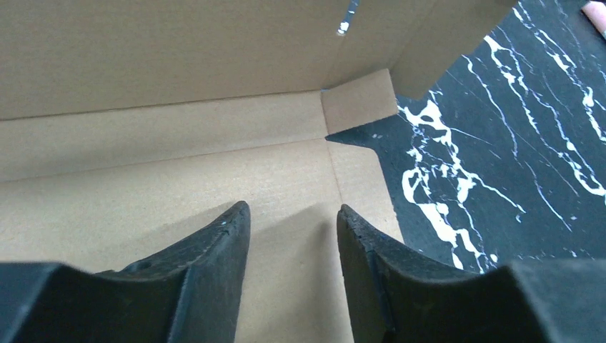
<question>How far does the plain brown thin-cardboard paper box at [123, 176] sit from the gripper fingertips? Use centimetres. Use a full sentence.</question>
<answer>The Euclidean distance from the gripper fingertips to the plain brown thin-cardboard paper box is 8.0cm.</answer>
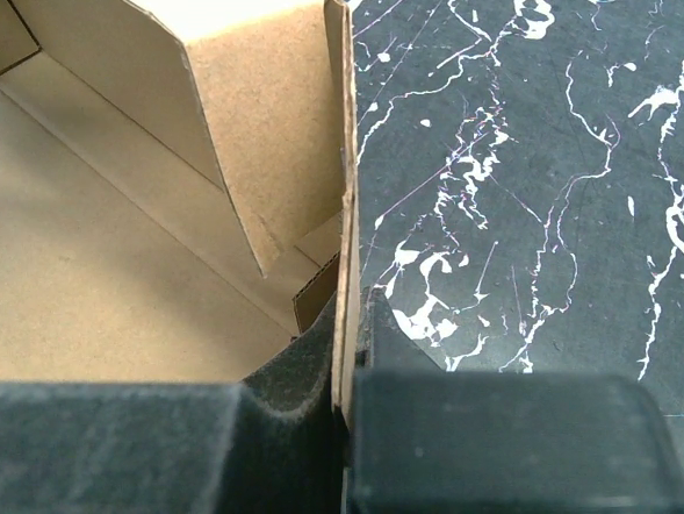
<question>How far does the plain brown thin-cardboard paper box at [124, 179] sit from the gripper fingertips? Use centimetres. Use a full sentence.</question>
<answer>The Euclidean distance from the gripper fingertips to the plain brown thin-cardboard paper box is 12.7cm.</answer>
